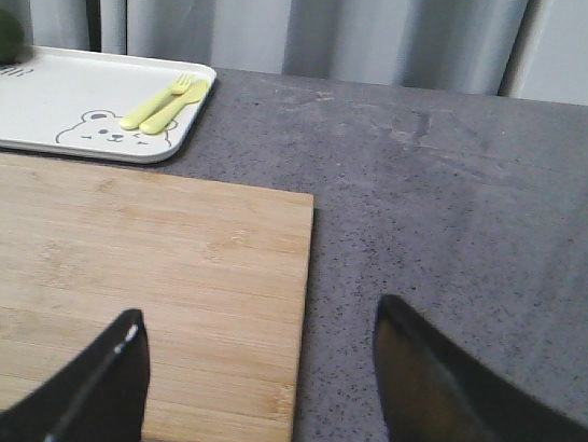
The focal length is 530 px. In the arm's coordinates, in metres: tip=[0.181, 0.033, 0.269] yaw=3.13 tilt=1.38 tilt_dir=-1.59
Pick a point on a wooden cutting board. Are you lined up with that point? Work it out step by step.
Wooden cutting board: pixel (32, 257)
Going straight down, the gripper lands: below the image
Gap right in the image ≈ -0.149 m
Gap up in the image ≈ 0.200 m
Image right, in the arm's axes = (cos(yaw), sin(yaw)) = (cos(3.13), sin(3.13)) = (-1.000, 0.012)
Image up, in the arm's axes = (-sin(yaw), cos(yaw)) = (-0.012, -1.000)
Move = gap right × image right + gap up × image up = -0.149 × (-1.000, 0.012) + 0.200 × (-0.012, -1.000) = (0.147, -0.202) m
Target = tip + move = (0.181, 0.033) + (0.147, -0.202) = (0.328, -0.169) m
Distance to move = √(0.147² + (-0.202)²) = 0.250 m
Lined up (within 0.02 m)? 0.250 ≥ 0.02, so no
